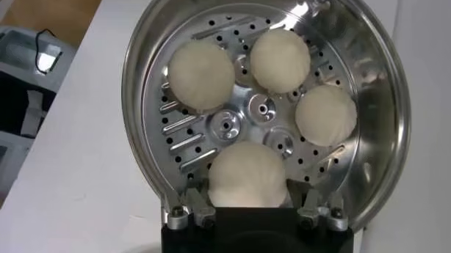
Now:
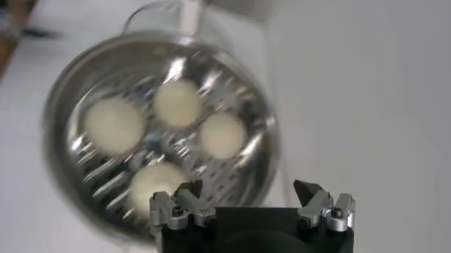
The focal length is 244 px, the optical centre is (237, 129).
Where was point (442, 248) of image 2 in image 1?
out of view
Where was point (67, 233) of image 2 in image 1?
[106, 199]
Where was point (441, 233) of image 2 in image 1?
out of view
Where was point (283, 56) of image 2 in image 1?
hidden
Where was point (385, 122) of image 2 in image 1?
out of view
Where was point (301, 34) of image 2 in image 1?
[393, 11]
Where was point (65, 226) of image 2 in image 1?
[105, 191]
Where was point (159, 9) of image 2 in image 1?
out of view
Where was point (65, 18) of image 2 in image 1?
out of view
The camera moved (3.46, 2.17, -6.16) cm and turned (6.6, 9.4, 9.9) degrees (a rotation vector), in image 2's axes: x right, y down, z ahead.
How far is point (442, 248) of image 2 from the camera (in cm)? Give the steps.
In image 1: out of view, so can't triangulate
Depth ≈ 30.6 cm
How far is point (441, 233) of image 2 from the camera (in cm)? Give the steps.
In image 1: out of view, so can't triangulate
Depth ≈ 31.0 cm
